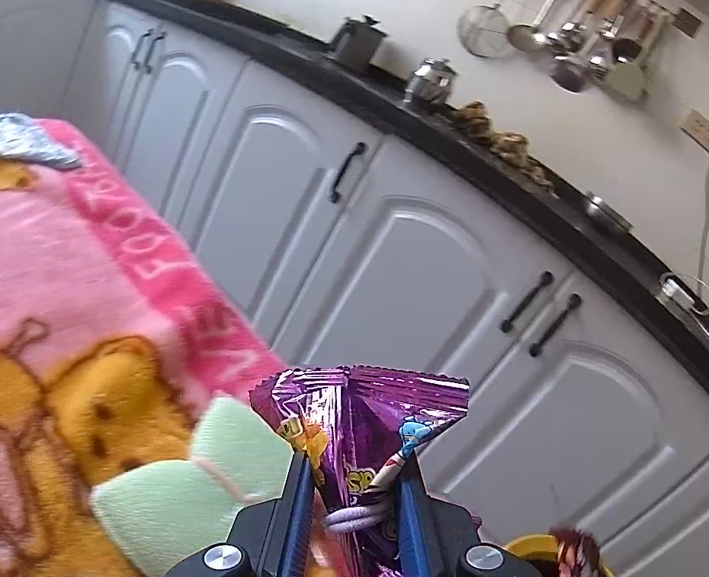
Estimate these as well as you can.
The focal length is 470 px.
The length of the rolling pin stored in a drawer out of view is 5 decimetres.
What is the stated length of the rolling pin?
5 decimetres

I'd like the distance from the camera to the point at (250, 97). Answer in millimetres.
around 959 mm

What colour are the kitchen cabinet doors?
The kitchen cabinet doors are white.

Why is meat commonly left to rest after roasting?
Resting allows the juices to redistribute, so that less liquid is lost when the meat is carved.

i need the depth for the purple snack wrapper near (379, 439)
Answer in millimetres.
around 103 mm

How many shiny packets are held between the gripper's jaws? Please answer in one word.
One

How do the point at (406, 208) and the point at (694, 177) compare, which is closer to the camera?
the point at (406, 208)

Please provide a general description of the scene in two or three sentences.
A gripper holds a shiny, crinkled wrapper in a kitchen, beside a surface covered with a plush fabric bearing cartoon figures. Behind it, a row of cabinets runs beneath a dark countertop on which pots and other items rest. Several cooking utensils hang on the wall above.

